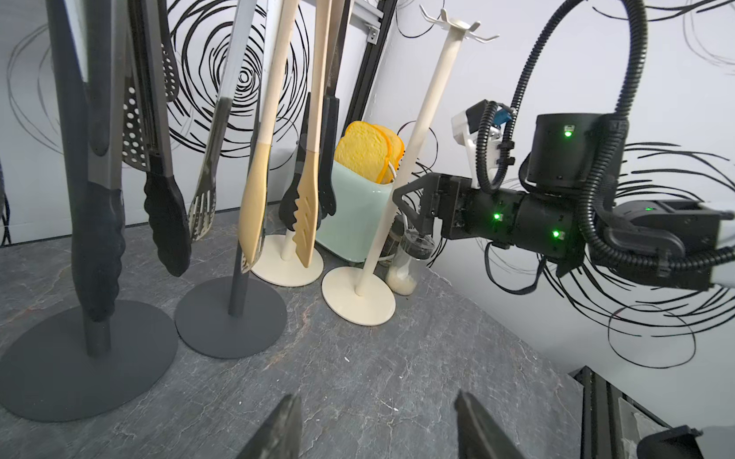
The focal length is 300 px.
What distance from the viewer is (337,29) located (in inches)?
9.64

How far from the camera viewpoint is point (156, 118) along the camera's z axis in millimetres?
199

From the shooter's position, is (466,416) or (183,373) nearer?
(466,416)

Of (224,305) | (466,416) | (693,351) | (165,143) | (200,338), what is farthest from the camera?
(693,351)

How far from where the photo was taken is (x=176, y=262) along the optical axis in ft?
0.86

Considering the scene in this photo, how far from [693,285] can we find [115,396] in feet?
1.71

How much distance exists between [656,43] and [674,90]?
0.07 m

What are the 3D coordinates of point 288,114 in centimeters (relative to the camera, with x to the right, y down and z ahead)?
(-17.3, -23.7, 66.4)

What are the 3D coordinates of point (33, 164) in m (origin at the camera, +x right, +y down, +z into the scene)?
(-0.442, -0.081, 0.408)

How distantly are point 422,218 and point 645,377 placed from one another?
564 mm

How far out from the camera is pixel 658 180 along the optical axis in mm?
477

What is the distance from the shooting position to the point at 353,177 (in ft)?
1.77

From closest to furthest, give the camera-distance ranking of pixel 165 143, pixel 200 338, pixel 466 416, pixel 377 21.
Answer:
1. pixel 466 416
2. pixel 165 143
3. pixel 200 338
4. pixel 377 21

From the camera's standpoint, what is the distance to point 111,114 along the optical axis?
17.1 centimetres

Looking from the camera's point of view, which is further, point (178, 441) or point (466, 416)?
point (178, 441)

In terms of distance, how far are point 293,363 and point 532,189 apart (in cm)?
34.6

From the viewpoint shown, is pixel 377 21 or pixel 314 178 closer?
pixel 314 178

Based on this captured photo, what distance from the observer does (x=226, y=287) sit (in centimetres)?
45.1

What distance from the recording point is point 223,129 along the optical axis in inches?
10.65

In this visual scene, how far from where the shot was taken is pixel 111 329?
0.35 m

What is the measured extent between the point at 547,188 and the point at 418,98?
500 millimetres

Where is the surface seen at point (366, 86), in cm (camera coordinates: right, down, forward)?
(-0.2, -34.1, 76.3)

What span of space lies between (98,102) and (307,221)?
15.7cm
